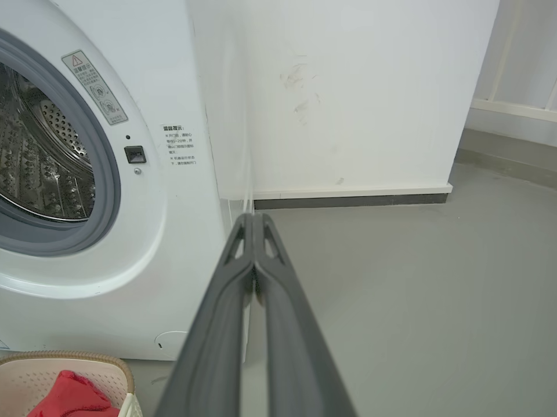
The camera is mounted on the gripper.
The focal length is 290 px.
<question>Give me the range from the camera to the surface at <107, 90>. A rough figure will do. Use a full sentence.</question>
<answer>Along the camera's viewing axis, the surface at <107, 90> is 30 cm out.</answer>
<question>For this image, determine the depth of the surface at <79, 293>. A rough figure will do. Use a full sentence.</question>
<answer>From where the picture was taken, the surface at <79, 293> is about 46 cm away.</answer>
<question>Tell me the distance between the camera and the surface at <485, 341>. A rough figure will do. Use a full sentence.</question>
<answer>The distance from the camera to the surface at <485, 341> comes out to 65 cm.</answer>
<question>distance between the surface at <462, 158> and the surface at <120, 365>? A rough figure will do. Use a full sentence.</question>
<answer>The vector from the surface at <462, 158> to the surface at <120, 365> has a length of 153 cm.</answer>
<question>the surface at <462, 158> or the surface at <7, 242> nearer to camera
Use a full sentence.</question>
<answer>Between the surface at <462, 158> and the surface at <7, 242>, the one closer to the camera is the surface at <7, 242>.</answer>
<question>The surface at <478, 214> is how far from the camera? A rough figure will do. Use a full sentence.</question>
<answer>The camera is separated from the surface at <478, 214> by 104 cm.</answer>
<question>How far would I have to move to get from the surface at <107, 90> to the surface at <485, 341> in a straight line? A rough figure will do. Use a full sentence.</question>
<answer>As the crow flies, the surface at <107, 90> to the surface at <485, 341> is 84 cm.</answer>
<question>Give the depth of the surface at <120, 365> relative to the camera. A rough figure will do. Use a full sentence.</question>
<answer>In this image, the depth of the surface at <120, 365> is roughly 45 cm.</answer>
